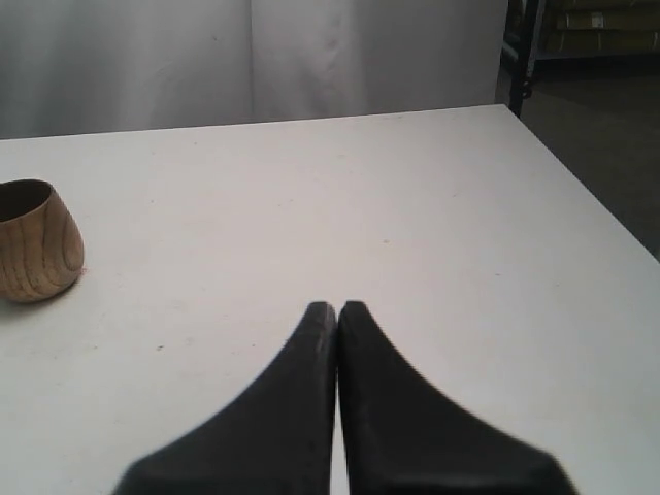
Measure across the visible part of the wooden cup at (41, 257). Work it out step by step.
Physical span: about 8.9 cm
Edge pixels: (41, 182), (41, 299)
Span in the image = 299 - 182 = 117 px
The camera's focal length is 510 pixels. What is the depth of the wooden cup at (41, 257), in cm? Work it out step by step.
Distance = focal length * physical span / span in the image = 510 * 8.9 / 117 = 38.8 cm
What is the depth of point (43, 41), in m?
0.807
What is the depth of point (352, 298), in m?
0.389
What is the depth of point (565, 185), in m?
0.517
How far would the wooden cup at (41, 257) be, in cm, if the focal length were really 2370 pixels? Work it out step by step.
Distance = focal length * physical span / span in the image = 2370 * 8.9 / 117 = 180.3 cm
